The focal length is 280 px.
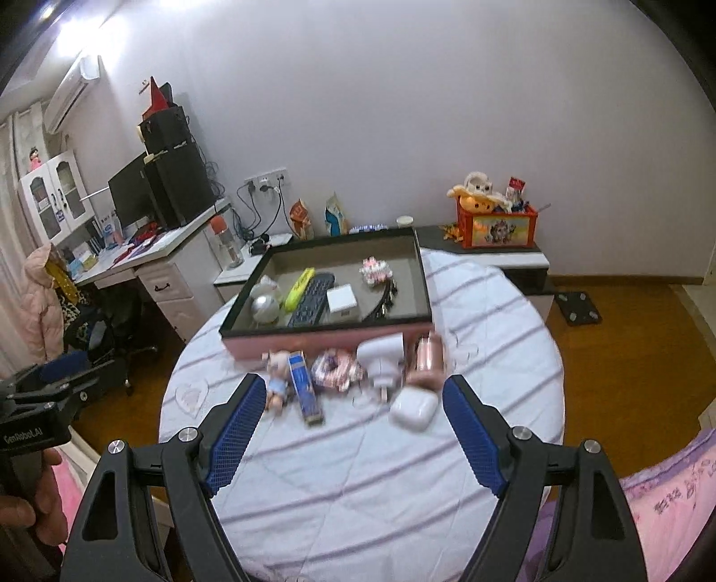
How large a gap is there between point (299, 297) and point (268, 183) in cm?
104.0

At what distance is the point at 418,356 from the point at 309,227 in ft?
3.71

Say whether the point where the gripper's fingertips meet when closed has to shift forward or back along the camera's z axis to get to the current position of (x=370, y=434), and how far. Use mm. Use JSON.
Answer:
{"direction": "forward", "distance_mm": 133}

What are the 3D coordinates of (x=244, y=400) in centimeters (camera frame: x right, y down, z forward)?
(-4.0, 3.5, 9.2)

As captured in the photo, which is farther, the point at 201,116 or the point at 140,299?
the point at 140,299

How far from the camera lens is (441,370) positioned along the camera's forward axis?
10.57 inches

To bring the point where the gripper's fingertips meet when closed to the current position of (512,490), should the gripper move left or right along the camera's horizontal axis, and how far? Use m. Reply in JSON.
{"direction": "right", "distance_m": 0.040}

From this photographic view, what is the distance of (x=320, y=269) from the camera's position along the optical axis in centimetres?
52.1

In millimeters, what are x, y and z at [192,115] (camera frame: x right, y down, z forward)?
(-836, -999, 998)

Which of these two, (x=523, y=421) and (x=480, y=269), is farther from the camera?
(x=480, y=269)

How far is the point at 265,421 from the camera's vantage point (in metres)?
0.29

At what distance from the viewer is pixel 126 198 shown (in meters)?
1.18

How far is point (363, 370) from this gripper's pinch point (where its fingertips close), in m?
0.19

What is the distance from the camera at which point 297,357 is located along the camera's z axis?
30.9 centimetres

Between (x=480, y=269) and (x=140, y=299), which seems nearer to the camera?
(x=480, y=269)

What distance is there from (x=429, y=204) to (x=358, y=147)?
1.397ft

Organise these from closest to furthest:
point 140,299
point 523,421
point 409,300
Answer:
point 523,421, point 409,300, point 140,299

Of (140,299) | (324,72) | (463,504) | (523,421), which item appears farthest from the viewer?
(140,299)

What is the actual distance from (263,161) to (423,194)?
0.79 m

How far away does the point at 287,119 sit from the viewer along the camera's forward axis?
1.02 meters

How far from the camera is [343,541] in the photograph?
0.18 metres

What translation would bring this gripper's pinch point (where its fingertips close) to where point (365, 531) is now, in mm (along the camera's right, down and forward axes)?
(10, 159, 53)

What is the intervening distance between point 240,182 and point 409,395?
4.557 ft

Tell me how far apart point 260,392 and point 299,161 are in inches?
50.73

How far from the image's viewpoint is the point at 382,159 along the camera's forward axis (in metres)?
1.10

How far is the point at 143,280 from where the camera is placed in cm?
103.0

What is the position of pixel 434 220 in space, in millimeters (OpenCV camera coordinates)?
(396, -416, 1253)
